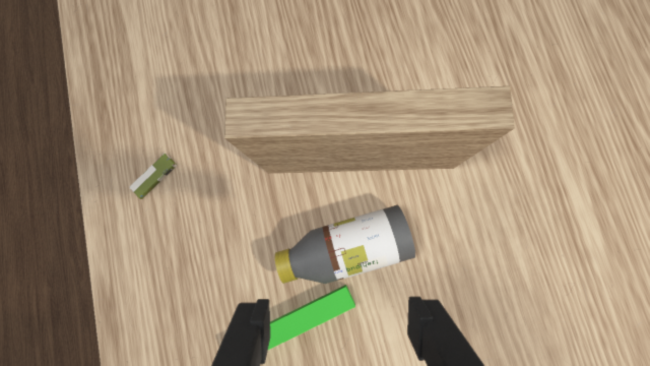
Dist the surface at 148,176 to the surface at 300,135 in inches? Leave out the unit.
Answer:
9
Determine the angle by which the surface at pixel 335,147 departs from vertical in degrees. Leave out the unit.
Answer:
0
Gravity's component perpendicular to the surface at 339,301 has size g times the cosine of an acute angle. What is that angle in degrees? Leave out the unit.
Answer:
0
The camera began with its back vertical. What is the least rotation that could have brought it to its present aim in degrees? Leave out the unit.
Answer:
80
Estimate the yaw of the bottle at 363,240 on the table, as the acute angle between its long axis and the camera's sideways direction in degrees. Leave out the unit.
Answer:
16
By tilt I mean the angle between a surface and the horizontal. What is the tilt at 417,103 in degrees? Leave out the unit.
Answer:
0
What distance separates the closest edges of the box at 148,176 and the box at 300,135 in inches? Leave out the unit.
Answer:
4
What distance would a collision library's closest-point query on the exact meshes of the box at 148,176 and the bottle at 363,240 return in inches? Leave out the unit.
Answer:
6
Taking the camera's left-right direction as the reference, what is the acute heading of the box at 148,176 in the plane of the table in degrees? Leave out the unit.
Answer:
45
